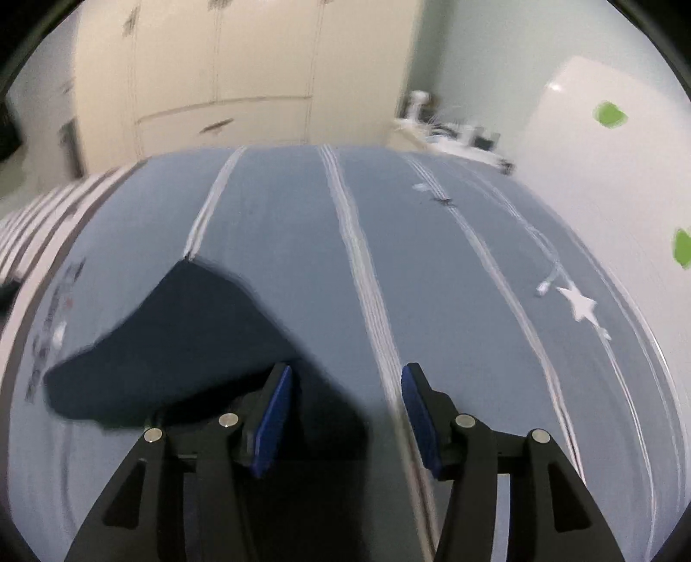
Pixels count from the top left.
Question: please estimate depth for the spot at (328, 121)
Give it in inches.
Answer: 36.5 in

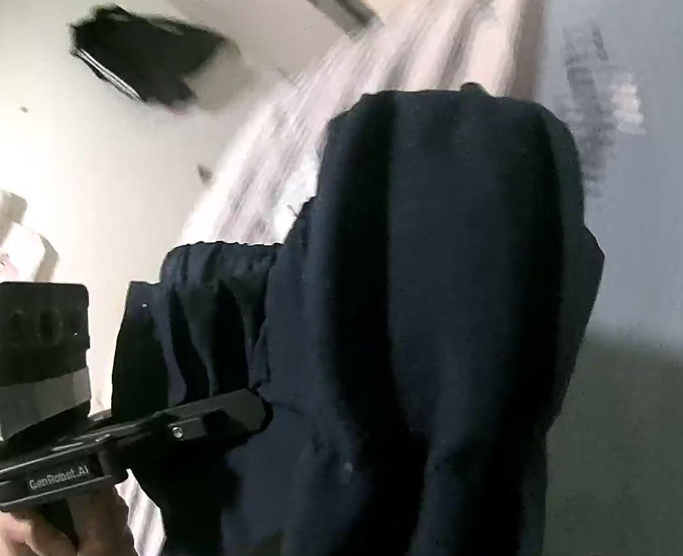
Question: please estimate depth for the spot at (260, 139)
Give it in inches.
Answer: 33.9 in

